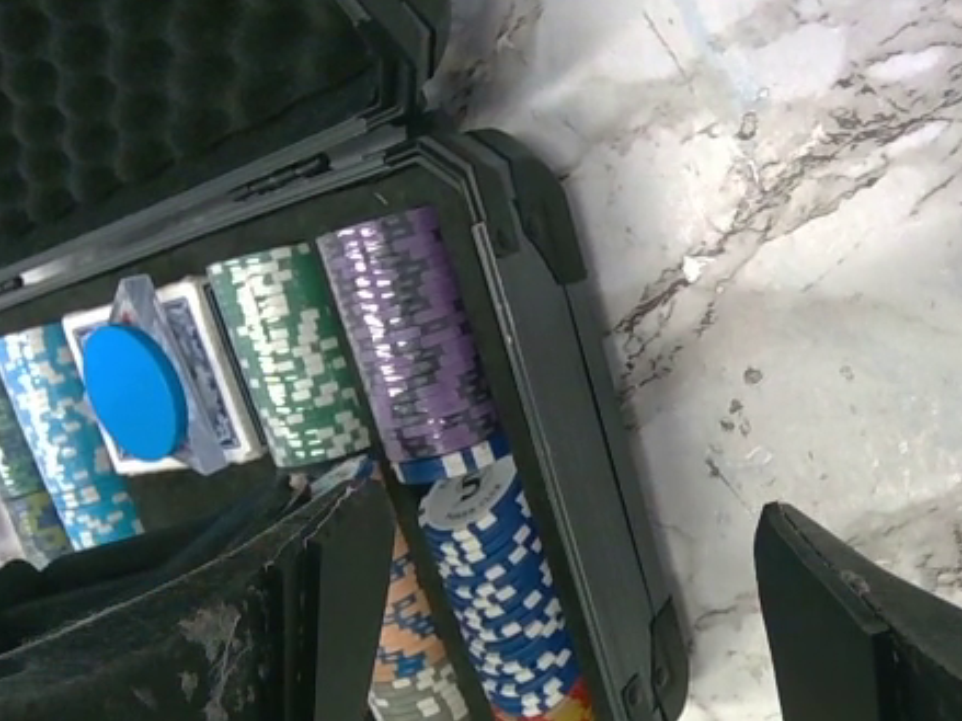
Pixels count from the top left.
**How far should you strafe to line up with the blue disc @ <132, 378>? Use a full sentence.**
Taken left-right from the claw, the blue disc @ <132, 378> is located 15.3 cm to the left.

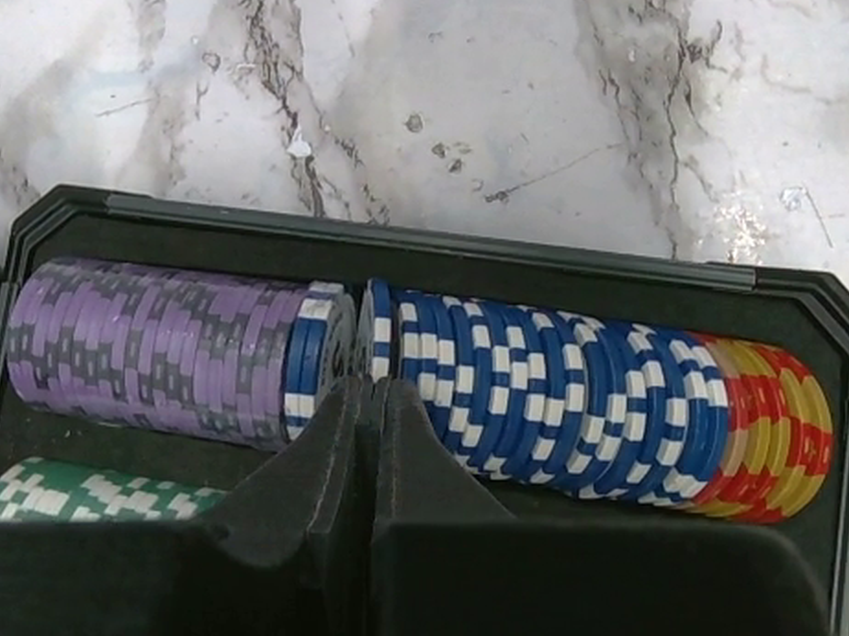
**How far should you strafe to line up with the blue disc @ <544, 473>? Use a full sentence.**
Taken left-right from the claw, the blue disc @ <544, 473> is located 3.5 cm to the right.

